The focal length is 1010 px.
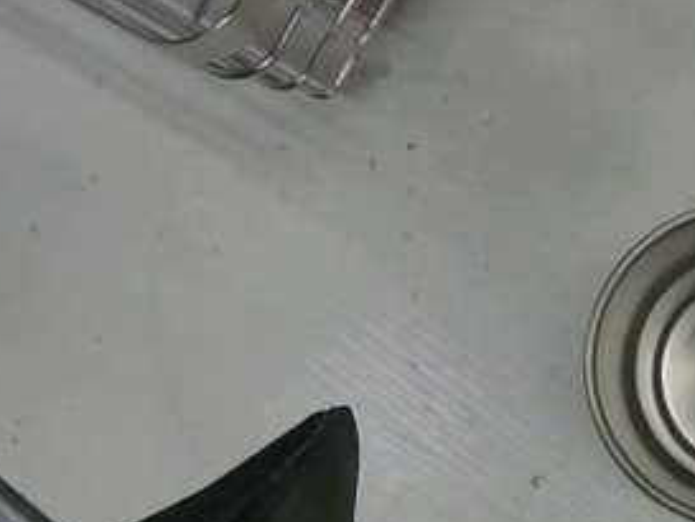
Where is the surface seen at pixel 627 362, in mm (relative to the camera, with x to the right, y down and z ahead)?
(70, 26, 245)

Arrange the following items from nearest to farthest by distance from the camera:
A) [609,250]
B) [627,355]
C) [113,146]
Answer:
[627,355] < [609,250] < [113,146]

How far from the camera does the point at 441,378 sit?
0.336 meters

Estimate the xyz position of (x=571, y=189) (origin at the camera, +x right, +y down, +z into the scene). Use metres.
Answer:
(0.074, -0.024, 0.326)

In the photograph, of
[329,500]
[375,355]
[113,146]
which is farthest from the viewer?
[113,146]

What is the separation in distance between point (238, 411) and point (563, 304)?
12.3 centimetres

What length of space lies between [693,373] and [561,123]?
9.4 cm

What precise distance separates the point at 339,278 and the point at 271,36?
0.276 ft

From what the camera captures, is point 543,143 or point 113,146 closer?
point 543,143

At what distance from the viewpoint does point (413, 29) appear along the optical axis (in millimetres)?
359

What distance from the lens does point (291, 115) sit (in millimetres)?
375

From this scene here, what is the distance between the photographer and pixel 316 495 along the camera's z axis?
0.406 ft

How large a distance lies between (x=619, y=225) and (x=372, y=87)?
0.103m

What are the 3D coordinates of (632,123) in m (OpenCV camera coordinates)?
(0.093, -0.046, 0.320)

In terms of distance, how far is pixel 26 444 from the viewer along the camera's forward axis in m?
0.402

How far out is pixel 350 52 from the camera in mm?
363

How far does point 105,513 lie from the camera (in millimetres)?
383

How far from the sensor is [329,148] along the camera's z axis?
1.201ft

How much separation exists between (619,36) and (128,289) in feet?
0.661

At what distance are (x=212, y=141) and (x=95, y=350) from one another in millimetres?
89

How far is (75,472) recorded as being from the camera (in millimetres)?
391

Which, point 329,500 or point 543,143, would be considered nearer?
point 329,500
